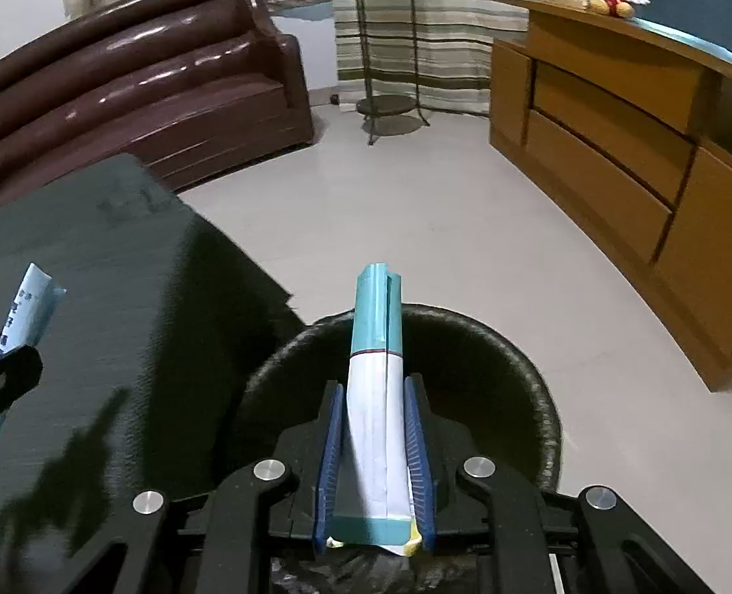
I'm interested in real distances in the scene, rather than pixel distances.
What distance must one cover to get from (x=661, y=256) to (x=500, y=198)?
0.627 m

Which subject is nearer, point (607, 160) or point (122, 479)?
point (122, 479)

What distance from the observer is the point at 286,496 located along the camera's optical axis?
0.073m

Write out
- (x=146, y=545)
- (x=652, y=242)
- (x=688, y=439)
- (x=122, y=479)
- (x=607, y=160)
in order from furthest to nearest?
(x=607, y=160), (x=652, y=242), (x=688, y=439), (x=122, y=479), (x=146, y=545)

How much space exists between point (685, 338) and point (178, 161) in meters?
1.875

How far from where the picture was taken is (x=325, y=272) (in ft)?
3.695

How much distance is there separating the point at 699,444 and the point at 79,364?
101.5cm

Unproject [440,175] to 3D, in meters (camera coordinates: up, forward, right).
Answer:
(0.456, 1.443, 0.280)

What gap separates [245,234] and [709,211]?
1335 mm

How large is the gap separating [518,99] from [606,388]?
102.7 cm

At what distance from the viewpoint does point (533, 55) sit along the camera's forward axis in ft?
3.301

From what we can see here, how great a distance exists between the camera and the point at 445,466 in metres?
0.080

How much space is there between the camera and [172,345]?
0.208 metres

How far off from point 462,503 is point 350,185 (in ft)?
4.794

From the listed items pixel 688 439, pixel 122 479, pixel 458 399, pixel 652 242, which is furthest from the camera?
pixel 652 242

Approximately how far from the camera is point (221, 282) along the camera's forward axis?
29.1 cm

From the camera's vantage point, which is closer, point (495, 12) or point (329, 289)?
point (329, 289)

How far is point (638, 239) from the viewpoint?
85.9 centimetres

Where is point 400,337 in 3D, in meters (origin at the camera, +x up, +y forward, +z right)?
(-0.013, 0.123, 0.011)

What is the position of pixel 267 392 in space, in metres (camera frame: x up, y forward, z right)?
(-0.078, 0.312, -0.080)

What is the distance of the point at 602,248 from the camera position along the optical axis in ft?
3.434

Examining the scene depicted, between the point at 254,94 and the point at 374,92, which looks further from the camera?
the point at 374,92

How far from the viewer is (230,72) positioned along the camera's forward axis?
169.4cm
